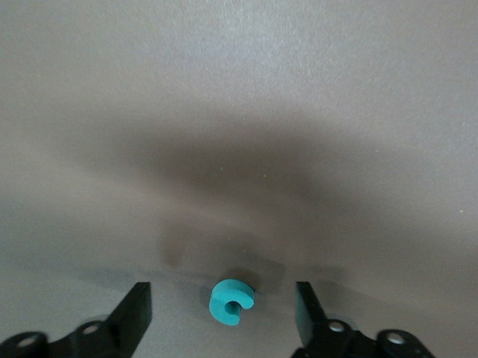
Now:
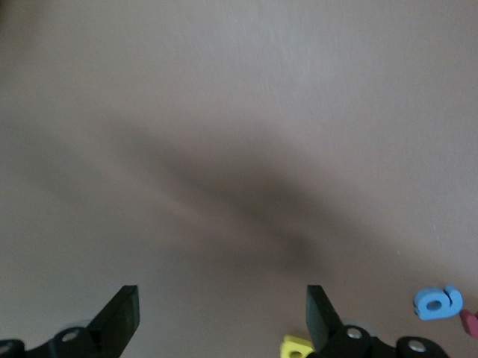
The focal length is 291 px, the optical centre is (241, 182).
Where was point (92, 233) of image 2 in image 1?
[14, 276]
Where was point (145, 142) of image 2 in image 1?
[42, 130]
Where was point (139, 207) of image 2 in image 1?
[65, 227]
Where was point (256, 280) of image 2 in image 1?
[258, 293]
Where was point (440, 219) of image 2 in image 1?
out of view
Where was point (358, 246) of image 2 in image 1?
[397, 216]
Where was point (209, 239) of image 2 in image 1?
[176, 250]
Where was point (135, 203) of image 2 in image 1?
[58, 222]
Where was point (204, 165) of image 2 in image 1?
[138, 144]
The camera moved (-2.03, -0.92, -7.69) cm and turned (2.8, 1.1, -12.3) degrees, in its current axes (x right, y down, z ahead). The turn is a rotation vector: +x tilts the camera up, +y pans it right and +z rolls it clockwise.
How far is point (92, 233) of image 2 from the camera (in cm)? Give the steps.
Match in image 1: (14, 276)
Lens distortion: small
Corrected for the turn = (14, 276) rotated by (-2.8, -1.1, 12.3) degrees = (-15, 240)
Disparity in x = -15 - 92 = -107 px
Pixels from centre = -15 - 241 = -256 px
Depth = (focal length * move right - pixels from centre * move ahead) / disparity = (291 * (-2.03) - (-256) * (-7.69)) / (-107) = (-590.73 - 1968.64) / (-107) = -2559.37 / (-107) = 23.9 cm
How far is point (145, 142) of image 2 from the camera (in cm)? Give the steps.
Match in image 1: (42, 130)
Lens distortion: small
Corrected for the turn = (42, 130) rotated by (-2.8, -1.1, 12.3) degrees = (50, 102)
Disparity in x = 50 - 145 = -95 px
Pixels from centre = 50 - 241 = -191 px
Depth = (focal length * move right - pixels from centre * move ahead) / disparity = (291 * (-2.03) - (-191) * (-7.69)) / (-95) = (-590.73 - 1468.79) / (-95) = -2059.52 / (-95) = 21.7 cm
